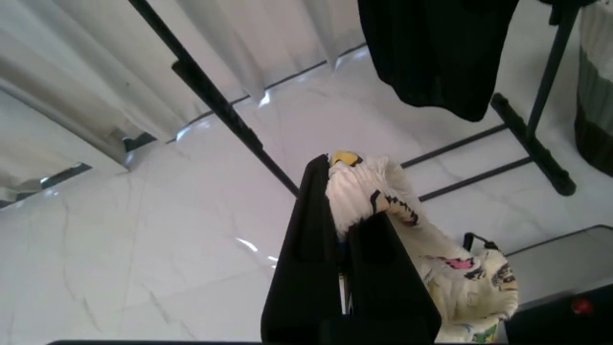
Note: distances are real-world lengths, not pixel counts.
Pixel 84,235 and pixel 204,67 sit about 1.1 m from each other.
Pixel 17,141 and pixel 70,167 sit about 0.3 m from each other.
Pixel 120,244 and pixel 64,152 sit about 0.6 m from each other.
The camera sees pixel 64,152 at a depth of 1.5 m.
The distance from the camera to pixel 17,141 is 1.6 m.
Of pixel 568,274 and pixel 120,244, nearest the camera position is pixel 568,274.
